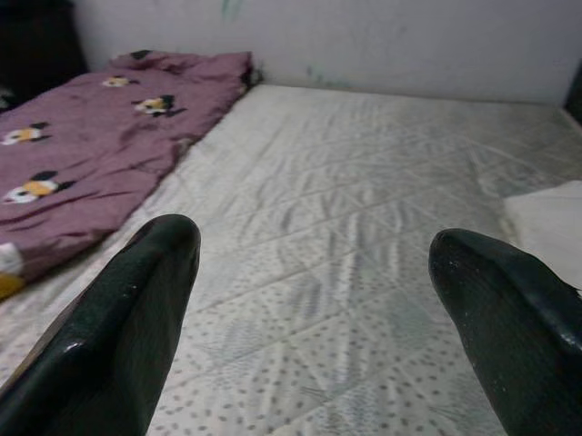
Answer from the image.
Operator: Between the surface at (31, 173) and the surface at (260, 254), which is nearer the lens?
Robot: Pretty sure it's the surface at (260, 254).
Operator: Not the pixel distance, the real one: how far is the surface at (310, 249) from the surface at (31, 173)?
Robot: roughly 0.672 meters
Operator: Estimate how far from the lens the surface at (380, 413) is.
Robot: I'd say 0.411 meters.
